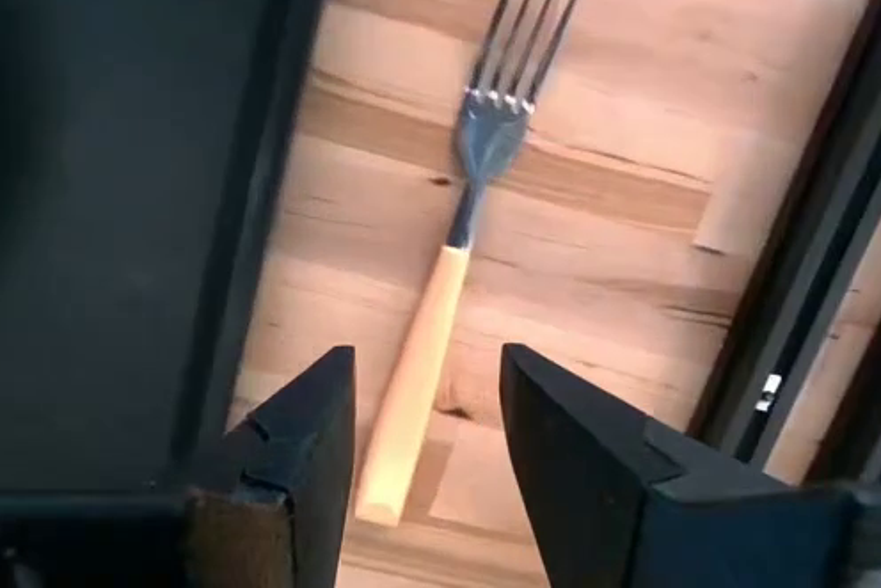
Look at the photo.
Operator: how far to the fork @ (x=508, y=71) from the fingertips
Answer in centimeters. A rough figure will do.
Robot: 13 centimeters
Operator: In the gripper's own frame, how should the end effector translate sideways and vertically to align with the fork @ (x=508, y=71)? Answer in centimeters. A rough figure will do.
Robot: right: 3 centimeters / up: 5 centimeters
